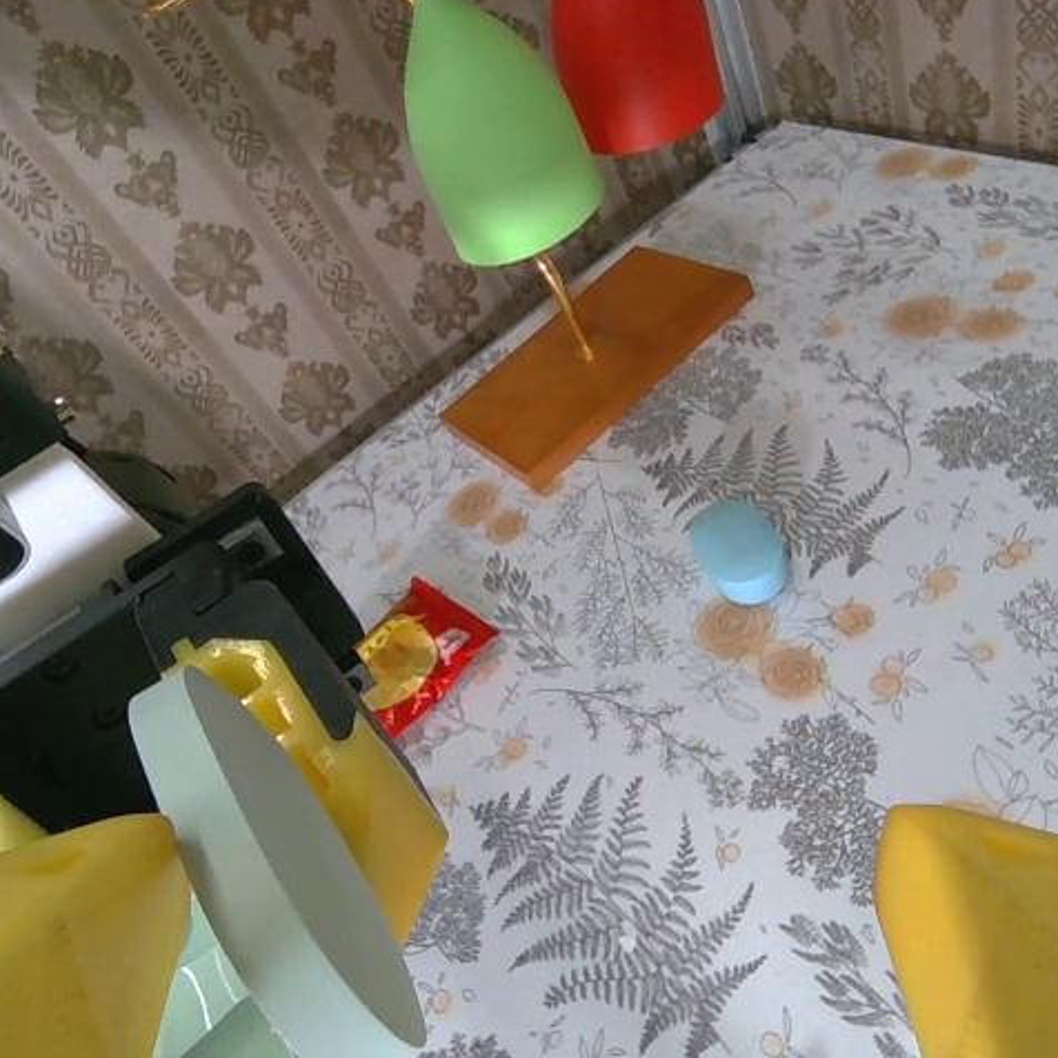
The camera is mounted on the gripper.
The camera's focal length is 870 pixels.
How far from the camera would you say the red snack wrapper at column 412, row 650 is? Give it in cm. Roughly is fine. approximately 50 centimetres
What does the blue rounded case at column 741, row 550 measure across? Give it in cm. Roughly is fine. approximately 4 centimetres
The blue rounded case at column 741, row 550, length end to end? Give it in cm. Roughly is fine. approximately 6 centimetres
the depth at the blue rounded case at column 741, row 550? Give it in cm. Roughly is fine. approximately 44 centimetres
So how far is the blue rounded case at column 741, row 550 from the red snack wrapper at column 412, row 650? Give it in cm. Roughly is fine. approximately 20 centimetres
